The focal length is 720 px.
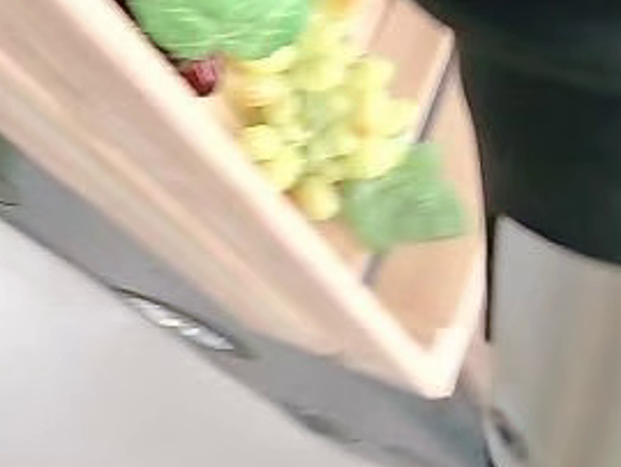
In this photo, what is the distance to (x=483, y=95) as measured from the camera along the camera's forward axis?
0.245ft

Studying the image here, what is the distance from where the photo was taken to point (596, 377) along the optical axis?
0.290ft

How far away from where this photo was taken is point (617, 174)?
0.069 meters

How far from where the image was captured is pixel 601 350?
85mm

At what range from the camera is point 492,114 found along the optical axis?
0.246 feet

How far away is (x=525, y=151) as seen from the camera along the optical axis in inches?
2.90

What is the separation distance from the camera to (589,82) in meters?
0.062
